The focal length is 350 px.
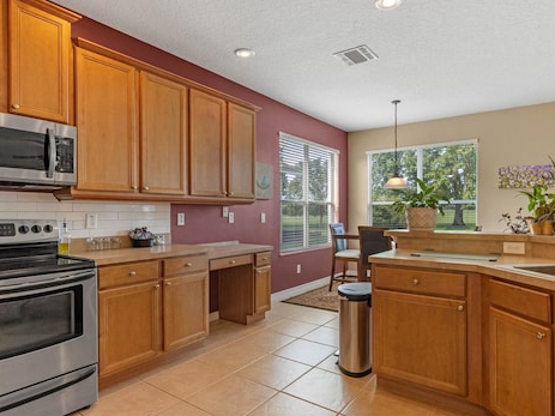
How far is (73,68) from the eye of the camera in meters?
2.48

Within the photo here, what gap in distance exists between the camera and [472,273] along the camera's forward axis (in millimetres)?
1949

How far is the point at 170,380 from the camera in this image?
97.7 inches

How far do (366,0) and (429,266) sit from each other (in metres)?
1.90

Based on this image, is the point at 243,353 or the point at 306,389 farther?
the point at 243,353

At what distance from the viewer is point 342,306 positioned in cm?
260

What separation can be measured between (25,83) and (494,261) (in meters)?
3.02

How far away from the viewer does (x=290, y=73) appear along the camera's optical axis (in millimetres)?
3840

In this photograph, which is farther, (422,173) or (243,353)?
(422,173)

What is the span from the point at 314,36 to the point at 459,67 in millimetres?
1691

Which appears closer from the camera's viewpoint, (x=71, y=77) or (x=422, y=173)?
(x=71, y=77)

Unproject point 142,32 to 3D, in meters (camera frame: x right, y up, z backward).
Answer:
(-1.14, 1.48, -3.06)

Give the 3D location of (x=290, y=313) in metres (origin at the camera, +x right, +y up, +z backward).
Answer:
(0.16, -1.24, -4.06)

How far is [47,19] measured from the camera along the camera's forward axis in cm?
229

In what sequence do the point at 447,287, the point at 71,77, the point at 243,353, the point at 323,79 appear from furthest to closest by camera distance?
the point at 323,79
the point at 243,353
the point at 71,77
the point at 447,287

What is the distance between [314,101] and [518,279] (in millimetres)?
3667

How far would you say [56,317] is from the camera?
6.79 ft

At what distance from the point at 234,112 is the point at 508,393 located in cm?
320

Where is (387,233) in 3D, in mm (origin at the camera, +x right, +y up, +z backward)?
(910, -208, -2825)

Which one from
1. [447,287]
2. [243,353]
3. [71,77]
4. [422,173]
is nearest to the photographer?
[447,287]

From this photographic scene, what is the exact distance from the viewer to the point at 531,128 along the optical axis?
4.81 m

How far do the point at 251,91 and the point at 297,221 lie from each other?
196 centimetres

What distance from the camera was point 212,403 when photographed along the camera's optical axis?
217cm
